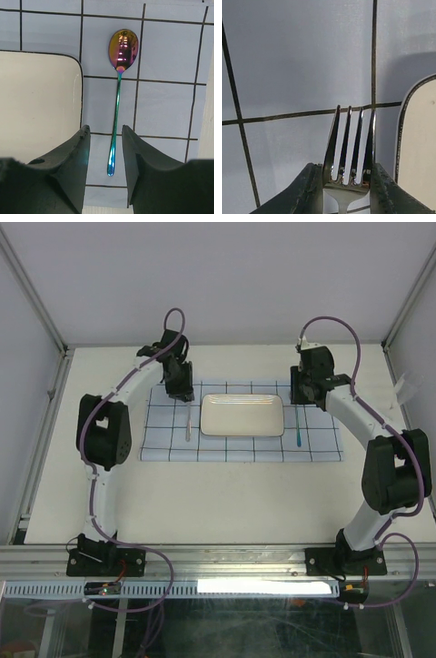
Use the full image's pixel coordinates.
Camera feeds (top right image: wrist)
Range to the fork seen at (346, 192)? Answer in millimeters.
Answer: 139 mm
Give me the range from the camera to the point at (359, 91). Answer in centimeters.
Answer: 18.7 cm
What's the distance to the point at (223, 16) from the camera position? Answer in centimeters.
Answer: 15.9 cm
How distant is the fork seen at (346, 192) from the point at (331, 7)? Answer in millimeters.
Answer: 98 mm
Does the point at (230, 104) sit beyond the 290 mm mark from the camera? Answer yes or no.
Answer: no
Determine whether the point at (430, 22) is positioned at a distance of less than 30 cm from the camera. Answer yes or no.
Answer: yes
